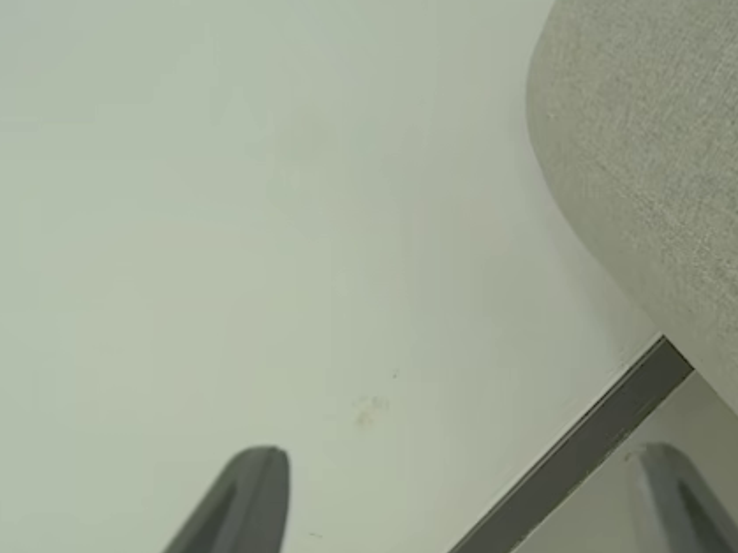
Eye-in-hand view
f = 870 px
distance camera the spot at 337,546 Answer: About 76.4 cm.
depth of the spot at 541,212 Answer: About 64.6 cm.
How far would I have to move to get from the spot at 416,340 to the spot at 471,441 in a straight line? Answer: About 11.4 cm.
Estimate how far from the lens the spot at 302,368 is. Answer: About 68.3 cm.
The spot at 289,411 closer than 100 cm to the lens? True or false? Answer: True.
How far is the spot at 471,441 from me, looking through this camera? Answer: About 73.0 cm.
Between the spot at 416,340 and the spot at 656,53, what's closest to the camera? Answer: The spot at 656,53.
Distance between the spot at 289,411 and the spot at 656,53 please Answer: About 43.3 cm.
